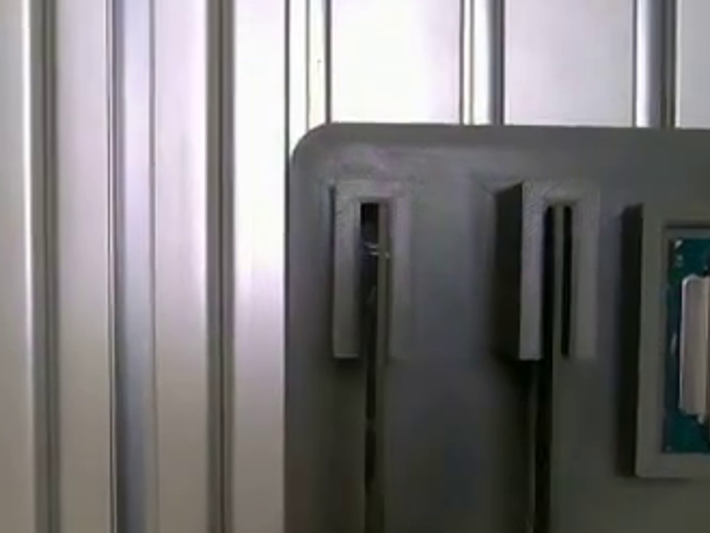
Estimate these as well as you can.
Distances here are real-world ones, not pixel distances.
Measure how far the point at (408, 35) and the point at (488, 225) are from each other.
~4.8 cm.
camera to the point at (488, 225) distance pls
~18.8 cm.
Guess how far the point at (87, 268) is from the lens.
~19.2 cm.
Quick one: depth of the point at (674, 518)?
~18.9 cm.
Quick check: how far is the point at (683, 359) from the point at (555, 156)?
~5.1 cm.
I'd like the distance from the camera to the point at (555, 156).
~19.0 cm.
depth from camera for the point at (683, 359)
~17.8 cm.
Work out how far the point at (467, 152) is from the camera's viewpoint.
~18.9 cm.
